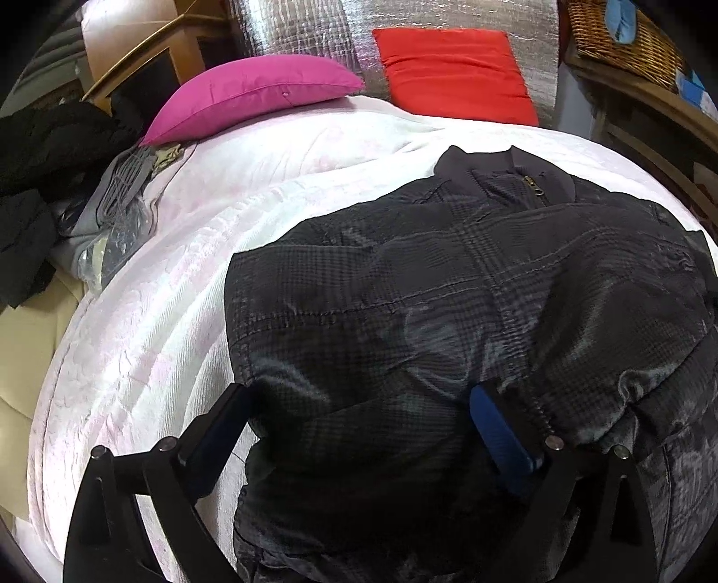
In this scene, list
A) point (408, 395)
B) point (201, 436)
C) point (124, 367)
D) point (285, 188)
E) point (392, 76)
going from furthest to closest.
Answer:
1. point (392, 76)
2. point (285, 188)
3. point (124, 367)
4. point (408, 395)
5. point (201, 436)

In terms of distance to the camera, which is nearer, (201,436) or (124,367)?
(201,436)

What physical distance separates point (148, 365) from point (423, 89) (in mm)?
723

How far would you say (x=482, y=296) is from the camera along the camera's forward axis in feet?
0.39

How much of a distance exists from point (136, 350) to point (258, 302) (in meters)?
0.17

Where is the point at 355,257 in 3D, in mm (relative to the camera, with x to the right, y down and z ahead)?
(-1, -29, 154)

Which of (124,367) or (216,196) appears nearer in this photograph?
(124,367)

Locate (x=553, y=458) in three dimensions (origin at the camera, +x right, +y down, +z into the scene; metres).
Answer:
(0.053, 0.040, 0.052)

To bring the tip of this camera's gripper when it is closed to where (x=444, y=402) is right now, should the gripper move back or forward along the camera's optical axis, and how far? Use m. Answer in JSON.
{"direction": "back", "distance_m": 0.022}

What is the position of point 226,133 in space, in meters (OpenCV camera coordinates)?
(-0.233, -0.310, 0.376)

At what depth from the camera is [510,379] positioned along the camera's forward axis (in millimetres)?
102

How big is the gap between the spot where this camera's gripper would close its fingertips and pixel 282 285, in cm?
6.2

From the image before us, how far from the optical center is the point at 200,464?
2.50 inches

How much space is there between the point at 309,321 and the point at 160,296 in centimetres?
21.0

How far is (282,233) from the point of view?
24.8cm

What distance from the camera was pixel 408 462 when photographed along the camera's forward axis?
96 mm

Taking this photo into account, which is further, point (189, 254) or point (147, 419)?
point (189, 254)

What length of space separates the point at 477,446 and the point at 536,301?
7.2 cm

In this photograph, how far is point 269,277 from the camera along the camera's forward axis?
145 millimetres

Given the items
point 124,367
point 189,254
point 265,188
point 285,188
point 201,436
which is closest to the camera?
point 201,436

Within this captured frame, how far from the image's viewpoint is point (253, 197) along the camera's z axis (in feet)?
1.04

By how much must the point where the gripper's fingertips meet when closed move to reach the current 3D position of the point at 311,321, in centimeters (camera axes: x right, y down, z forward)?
(-2.1, -2.9, -0.4)

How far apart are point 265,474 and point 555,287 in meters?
0.16

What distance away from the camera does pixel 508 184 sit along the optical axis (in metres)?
0.21

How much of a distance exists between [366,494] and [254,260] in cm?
13.7

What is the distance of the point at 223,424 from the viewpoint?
0.274 feet

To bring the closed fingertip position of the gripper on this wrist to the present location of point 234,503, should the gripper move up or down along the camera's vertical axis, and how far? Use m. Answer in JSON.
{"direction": "down", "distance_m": 0.072}
